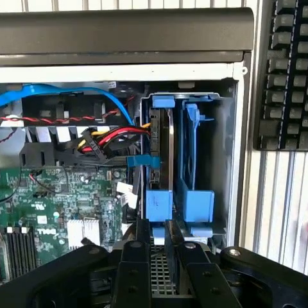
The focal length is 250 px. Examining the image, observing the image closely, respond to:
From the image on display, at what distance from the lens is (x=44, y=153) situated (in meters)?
0.258

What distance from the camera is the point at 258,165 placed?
0.370 meters

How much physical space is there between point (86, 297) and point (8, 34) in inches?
6.70

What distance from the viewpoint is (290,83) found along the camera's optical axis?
0.316 metres

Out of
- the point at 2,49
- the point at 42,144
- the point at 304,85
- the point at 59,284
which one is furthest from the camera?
the point at 304,85

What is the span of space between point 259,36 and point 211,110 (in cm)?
17.7

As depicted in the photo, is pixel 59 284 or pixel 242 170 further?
pixel 242 170

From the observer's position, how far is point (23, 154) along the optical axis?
25.8 cm

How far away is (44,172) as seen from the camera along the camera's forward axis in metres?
0.339

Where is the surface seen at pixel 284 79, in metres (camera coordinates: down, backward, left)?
(-0.090, -0.311, -0.156)

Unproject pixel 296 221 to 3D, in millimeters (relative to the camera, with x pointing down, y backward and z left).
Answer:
(101, -388, -214)

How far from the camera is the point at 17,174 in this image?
33.7cm

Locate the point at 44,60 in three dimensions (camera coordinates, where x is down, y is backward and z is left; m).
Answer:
(-0.065, -0.169, 0.075)

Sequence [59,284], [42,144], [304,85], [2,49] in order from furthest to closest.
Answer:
1. [304,85]
2. [42,144]
3. [2,49]
4. [59,284]

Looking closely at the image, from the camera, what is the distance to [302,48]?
0.307 m

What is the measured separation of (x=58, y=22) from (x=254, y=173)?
31.6cm

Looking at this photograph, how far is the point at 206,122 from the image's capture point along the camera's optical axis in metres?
0.243

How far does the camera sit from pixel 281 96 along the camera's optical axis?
0.315m

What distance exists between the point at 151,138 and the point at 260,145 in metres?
0.202

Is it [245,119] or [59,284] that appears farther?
[245,119]

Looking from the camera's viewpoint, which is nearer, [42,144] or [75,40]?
[75,40]

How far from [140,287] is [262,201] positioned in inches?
13.77

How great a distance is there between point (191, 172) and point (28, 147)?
0.168 m
